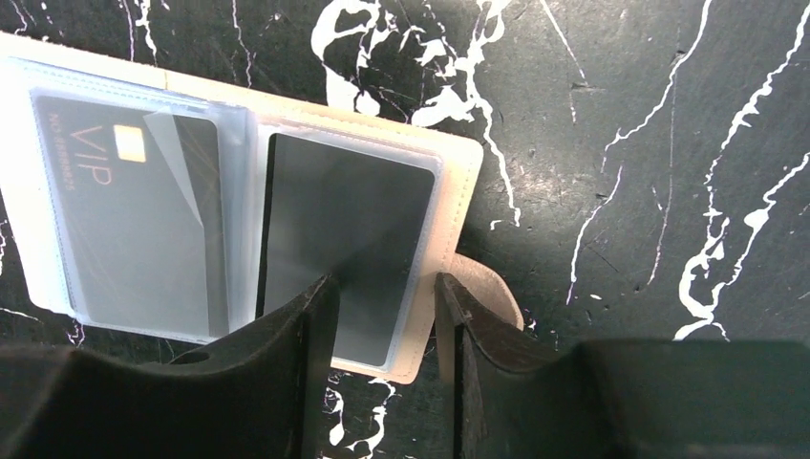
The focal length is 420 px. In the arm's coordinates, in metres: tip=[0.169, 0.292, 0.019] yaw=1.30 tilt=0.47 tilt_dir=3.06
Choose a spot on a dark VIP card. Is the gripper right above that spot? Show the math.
Dark VIP card: pixel (130, 158)
Where the gripper would land: (385, 276)
Offset right in the image ≈ -0.085 m
Offset up in the image ≈ 0.044 m
Image right, in the arm's axes = (cos(yaw), sin(yaw)) = (cos(1.30), sin(1.30)) = (0.267, 0.964)
Image up, in the arm's axes = (-sin(yaw), cos(yaw)) = (-0.964, 0.267)
Move = offset right × image right + offset up × image up = -0.085 × (0.267, 0.964) + 0.044 × (-0.964, 0.267) = (-0.065, -0.070) m
Target = tip + move = (0.169, 0.292) + (-0.065, -0.070) = (0.104, 0.222) m
Distance to move = √((-0.065)² + (-0.070)²) = 0.096 m
Lined up (within 0.02 m)? 0.096 ≥ 0.02, so no
